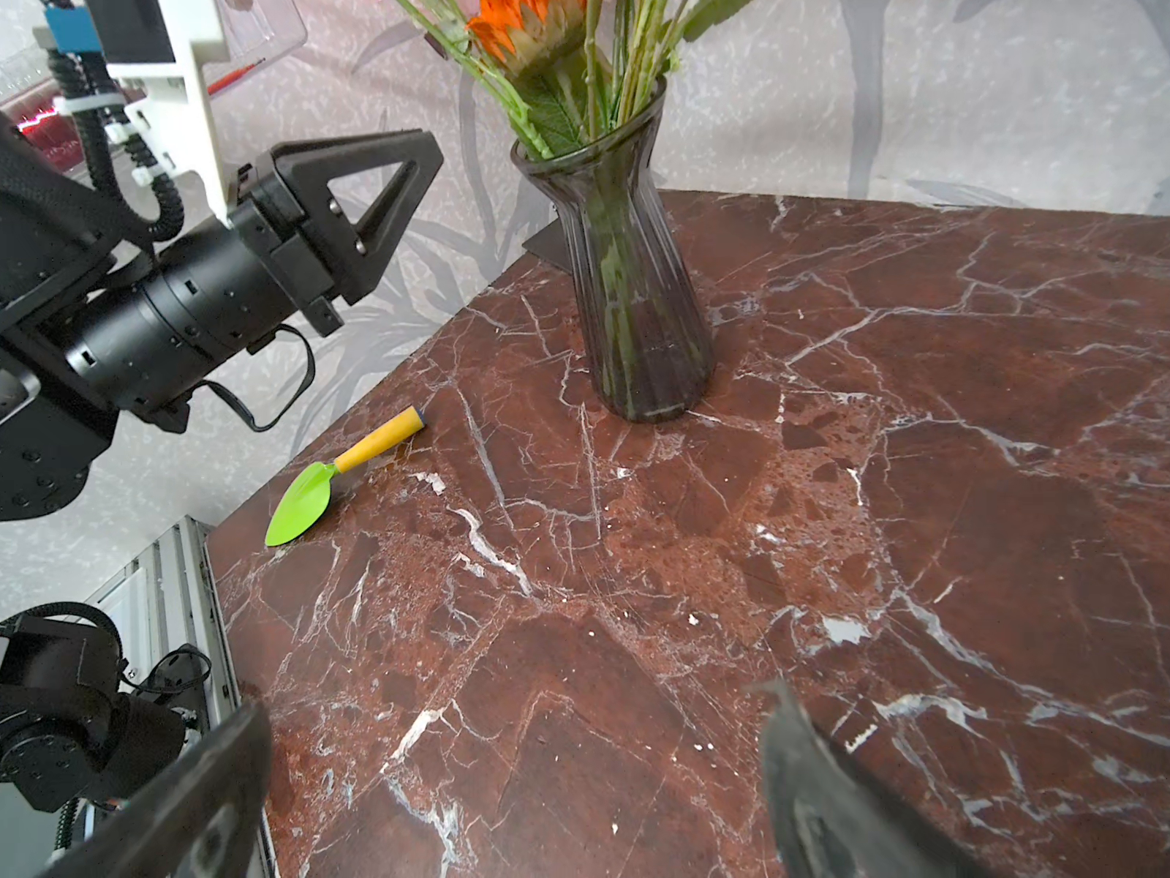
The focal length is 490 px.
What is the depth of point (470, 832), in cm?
28.4
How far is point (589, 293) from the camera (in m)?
0.370
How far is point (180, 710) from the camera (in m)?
0.407
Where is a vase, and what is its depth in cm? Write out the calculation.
Position in the image: (648, 345)
Opposite edges: (595, 141), (690, 406)
Span in pixels = sqrt((690 - 595)^2 + (406 - 141)^2) = 282 px
Real span: about 20.0 cm
Depth = focal length * real span / span in pixels = 490 * 20.0 / 282 = 34.8 cm
